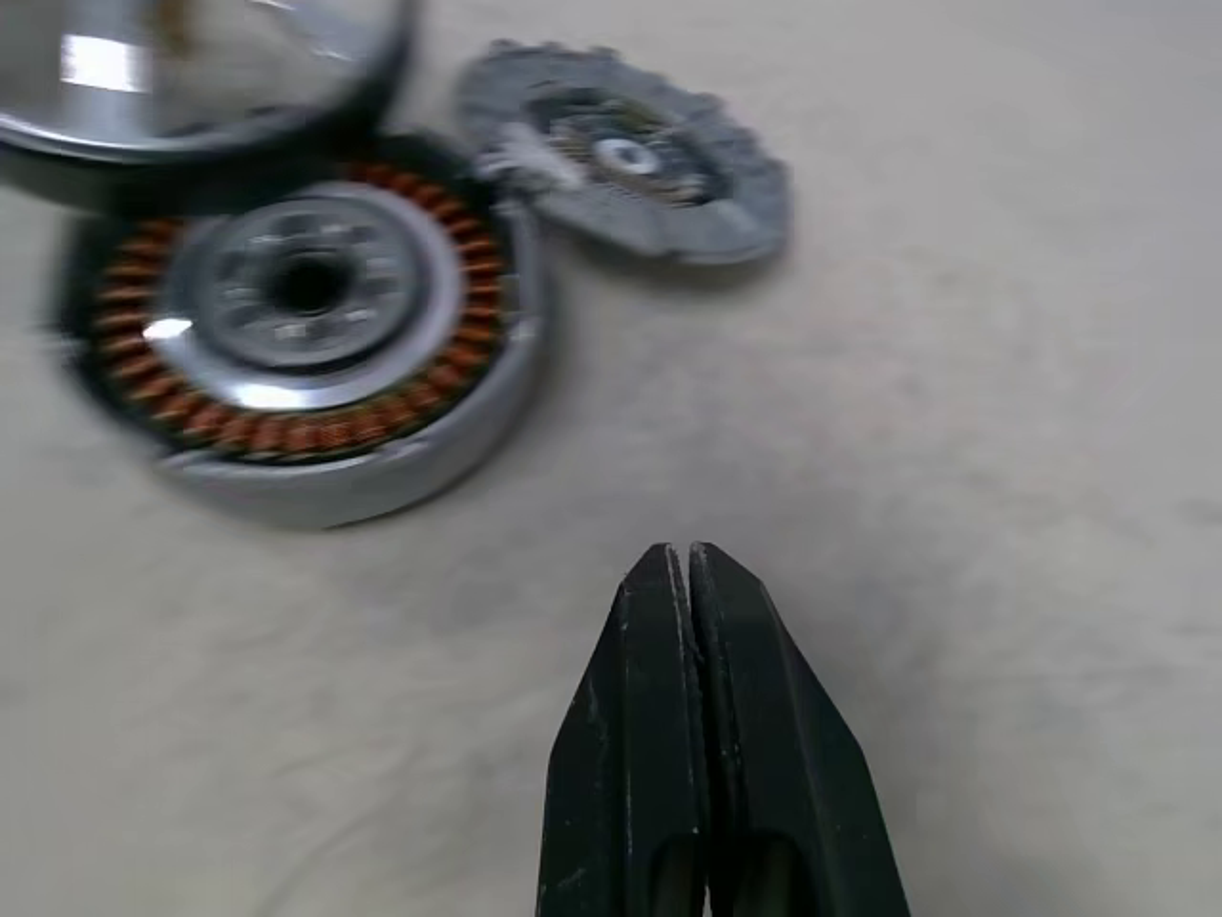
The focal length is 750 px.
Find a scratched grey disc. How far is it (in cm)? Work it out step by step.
Location: (634, 161)
Endpoints: (460, 80), (788, 226)
Span in the image = sqrt((788 - 460)**2 + (226 - 80)**2) = 359 px
Physical span ~ 8.5 cm
Depth = focal length * physical span / span in the image = 750 * 8.5 / 359 = 17.8 cm
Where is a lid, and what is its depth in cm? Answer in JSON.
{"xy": [134, 100], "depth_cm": 14.9}
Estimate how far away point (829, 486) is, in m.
0.17
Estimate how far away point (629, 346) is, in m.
0.18
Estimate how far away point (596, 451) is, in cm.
16.2
